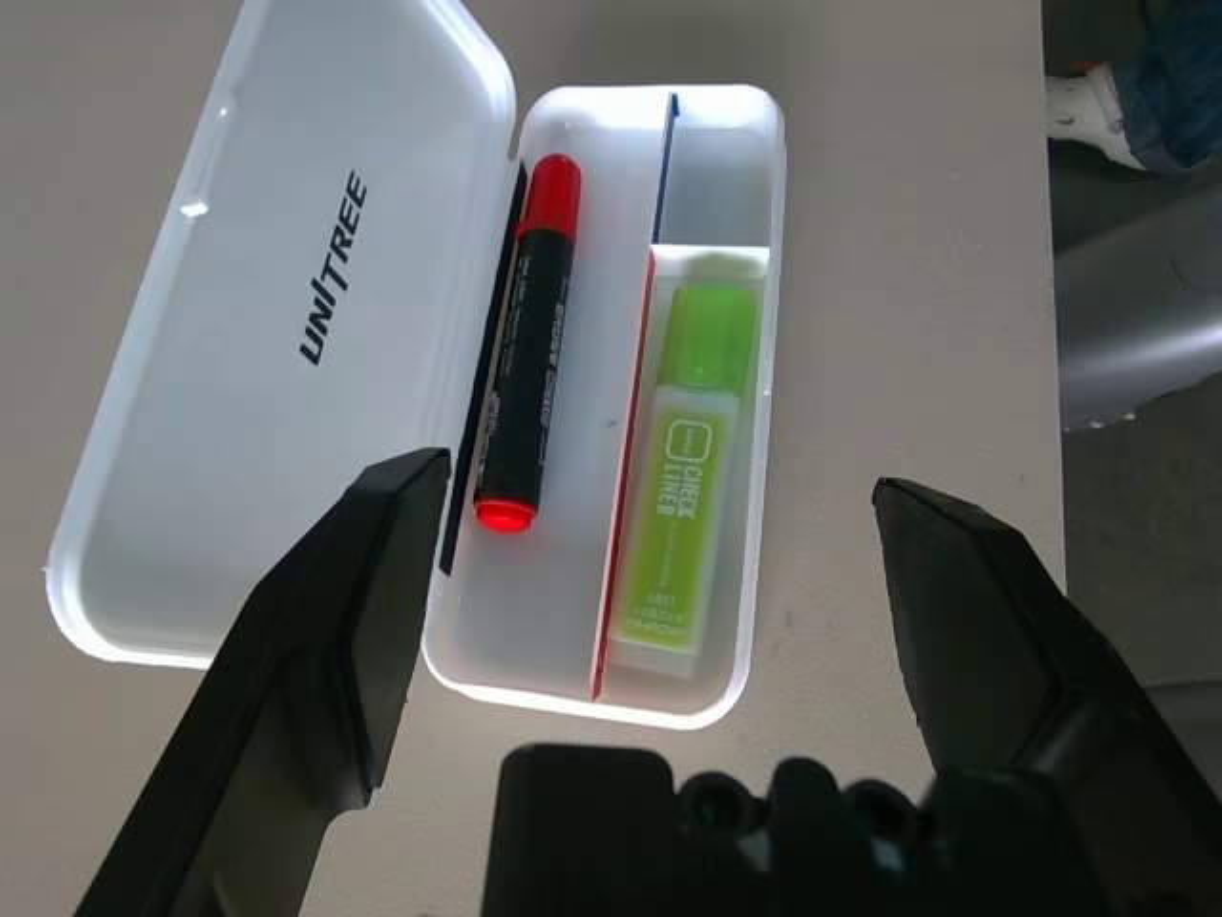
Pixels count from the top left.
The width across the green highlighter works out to 0.025m.
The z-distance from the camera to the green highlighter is 0.199m.
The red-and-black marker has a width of 0.017m.
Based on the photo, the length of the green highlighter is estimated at 0.110m.
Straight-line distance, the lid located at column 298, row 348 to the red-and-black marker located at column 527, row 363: 0.065m.
